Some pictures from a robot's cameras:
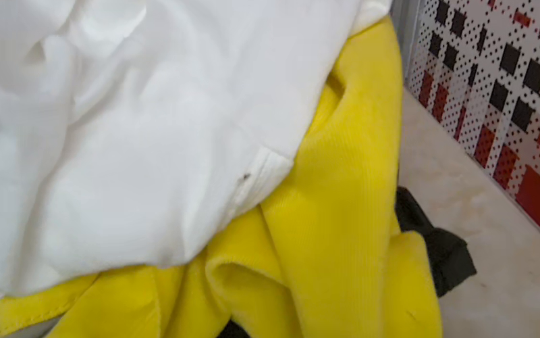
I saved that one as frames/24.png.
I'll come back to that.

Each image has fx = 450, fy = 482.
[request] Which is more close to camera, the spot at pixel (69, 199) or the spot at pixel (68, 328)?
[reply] Going with the spot at pixel (69, 199).
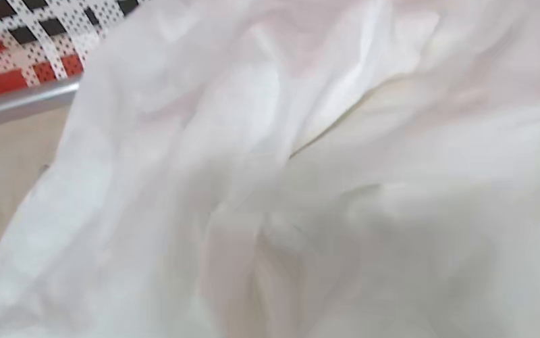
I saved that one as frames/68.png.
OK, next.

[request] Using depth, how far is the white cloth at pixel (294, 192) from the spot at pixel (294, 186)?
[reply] Close to 0.1in.
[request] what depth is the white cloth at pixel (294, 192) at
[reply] 7.0in or so.
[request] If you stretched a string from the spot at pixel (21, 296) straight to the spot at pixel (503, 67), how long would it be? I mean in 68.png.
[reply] My estimate is 8.3in.
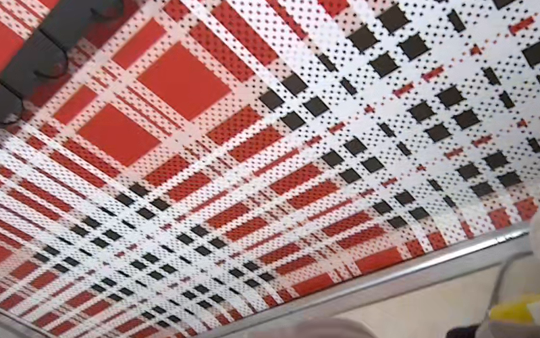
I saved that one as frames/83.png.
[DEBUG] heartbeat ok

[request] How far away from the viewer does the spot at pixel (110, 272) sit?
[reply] Its depth is about 28.7in.
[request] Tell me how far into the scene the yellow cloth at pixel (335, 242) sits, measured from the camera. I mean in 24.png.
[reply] Looks like 6.4in.
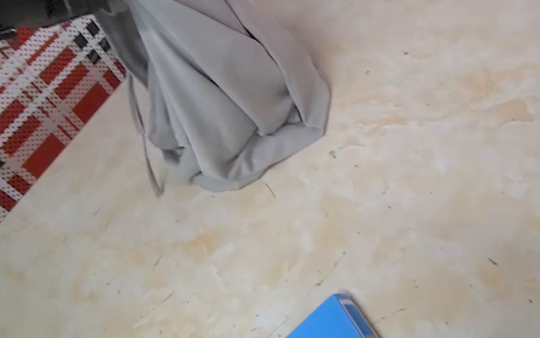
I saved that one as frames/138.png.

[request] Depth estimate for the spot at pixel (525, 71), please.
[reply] Approximately 16.6in.
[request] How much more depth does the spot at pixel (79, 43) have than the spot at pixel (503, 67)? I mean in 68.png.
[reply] By about 12.3in.
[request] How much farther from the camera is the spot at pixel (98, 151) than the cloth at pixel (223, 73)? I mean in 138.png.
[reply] 9.5in.
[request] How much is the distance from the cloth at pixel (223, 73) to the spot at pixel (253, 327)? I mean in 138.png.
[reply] That's roughly 8.4in.
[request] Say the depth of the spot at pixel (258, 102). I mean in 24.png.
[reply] About 6.4in from the camera.
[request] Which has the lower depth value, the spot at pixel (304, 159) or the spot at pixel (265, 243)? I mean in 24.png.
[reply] The spot at pixel (304, 159), by the look of it.
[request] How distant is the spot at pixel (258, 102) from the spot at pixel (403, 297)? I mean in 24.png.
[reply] Around 3.6in.
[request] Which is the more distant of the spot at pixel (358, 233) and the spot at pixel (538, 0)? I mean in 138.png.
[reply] The spot at pixel (538, 0) is the farther one.
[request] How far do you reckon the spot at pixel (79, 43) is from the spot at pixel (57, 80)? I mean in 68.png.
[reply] roughly 1.8in
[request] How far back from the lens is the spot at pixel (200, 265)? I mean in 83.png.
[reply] 27.3in.
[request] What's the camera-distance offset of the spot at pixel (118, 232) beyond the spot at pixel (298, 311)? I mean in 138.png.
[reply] Depth difference is 6.1in.
